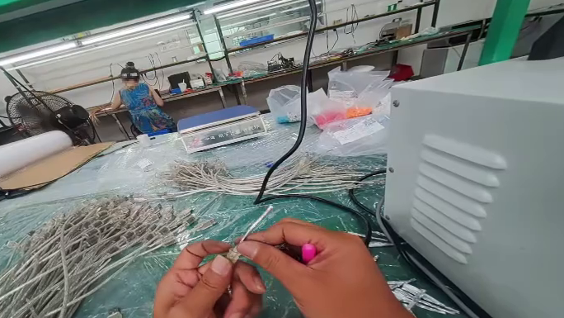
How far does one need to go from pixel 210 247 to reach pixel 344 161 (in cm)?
49.5

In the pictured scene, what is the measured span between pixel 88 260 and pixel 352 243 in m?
0.41

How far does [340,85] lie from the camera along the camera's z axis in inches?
37.24

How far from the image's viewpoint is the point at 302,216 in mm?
449

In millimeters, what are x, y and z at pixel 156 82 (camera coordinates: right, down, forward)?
(-1431, -1168, 2906)

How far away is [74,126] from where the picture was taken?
133.0cm

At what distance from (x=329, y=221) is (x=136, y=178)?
0.57 metres

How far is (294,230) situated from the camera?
0.617ft

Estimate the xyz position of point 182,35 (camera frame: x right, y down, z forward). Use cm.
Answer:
(-131.7, -213.4, 351.0)

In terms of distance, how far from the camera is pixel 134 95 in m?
2.30

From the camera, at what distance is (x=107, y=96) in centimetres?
260.9

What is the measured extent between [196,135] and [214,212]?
451mm

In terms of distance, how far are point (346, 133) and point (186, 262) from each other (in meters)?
0.64

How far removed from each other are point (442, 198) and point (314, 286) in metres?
0.17

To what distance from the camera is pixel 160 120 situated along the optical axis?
99.31 inches

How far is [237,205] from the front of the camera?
50.5 cm

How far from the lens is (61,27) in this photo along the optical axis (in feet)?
1.90

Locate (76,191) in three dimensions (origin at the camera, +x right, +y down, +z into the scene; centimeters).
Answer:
(-61.7, 12.3, 66.6)
